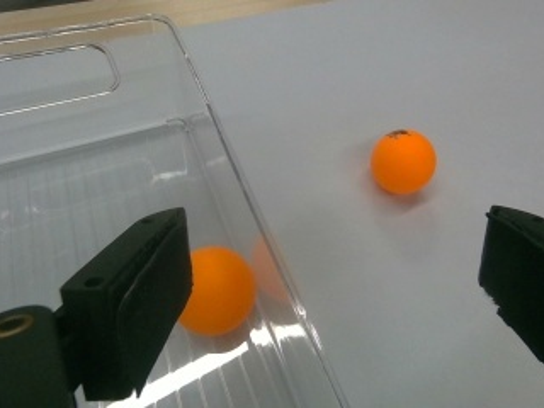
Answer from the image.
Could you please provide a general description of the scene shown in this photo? The photo shows a clear plastic tray resting on a pale grey surface, with an orange ball inside it and another orange ball on the surface to its right. The dark fingers of a gripper are visible at the left and right edges of the view. A strip of light wood-coloured material can be seen along the top.
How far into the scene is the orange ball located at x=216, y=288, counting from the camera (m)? The z-distance from the camera to the orange ball located at x=216, y=288 is 0.162 metres.
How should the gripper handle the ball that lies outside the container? It should close its fingers gently and evenly around opposite sides of the ball so that it does not roll away.
